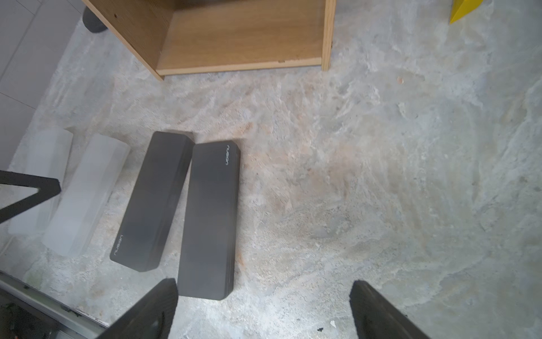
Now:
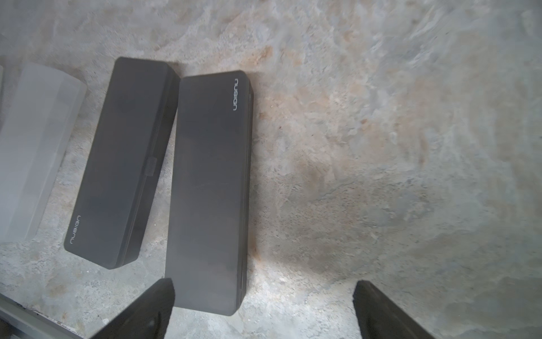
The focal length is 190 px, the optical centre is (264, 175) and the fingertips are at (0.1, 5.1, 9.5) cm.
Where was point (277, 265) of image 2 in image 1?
[254, 268]
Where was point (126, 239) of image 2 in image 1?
[152, 251]
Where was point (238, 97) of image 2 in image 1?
[229, 157]
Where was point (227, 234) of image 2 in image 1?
[220, 245]
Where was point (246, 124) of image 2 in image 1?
[234, 173]
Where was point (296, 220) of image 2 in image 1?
[267, 235]
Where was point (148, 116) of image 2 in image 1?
[172, 168]
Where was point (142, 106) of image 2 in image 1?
[168, 162]
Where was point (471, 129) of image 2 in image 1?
[374, 173]
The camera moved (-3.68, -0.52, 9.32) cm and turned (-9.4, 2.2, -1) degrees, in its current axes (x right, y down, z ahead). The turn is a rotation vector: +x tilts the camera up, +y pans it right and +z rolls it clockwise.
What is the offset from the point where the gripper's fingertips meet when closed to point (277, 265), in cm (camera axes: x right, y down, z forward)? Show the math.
Same point in image 1: (254, 268)
Lens distortion: small, but non-square pixels can throw off triangulation
Depth ~ 17.5 cm
Right of the camera ~ 1.2 cm
Down from the camera ~ 7.7 cm
From the fingertips = (right, down, depth) - fingertips = (1.2, 7.7, 17.5) - (0.1, 5.1, 9.5) = (1.1, 2.6, 8.0) cm
Between the fingers? no
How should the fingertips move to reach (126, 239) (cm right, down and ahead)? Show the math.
Same point in image 1: (152, 251)
Lens distortion: small, but non-square pixels can throw off triangulation
Depth ~ 19.1 cm
Right of the camera ~ -13.9 cm
Down from the camera ~ 5.9 cm
From the fingertips = (right, down, depth) - fingertips = (-13.9, 5.9, 19.1) - (0.1, 5.1, 9.5) = (-14.0, 0.8, 9.6) cm
Between the fingers? no
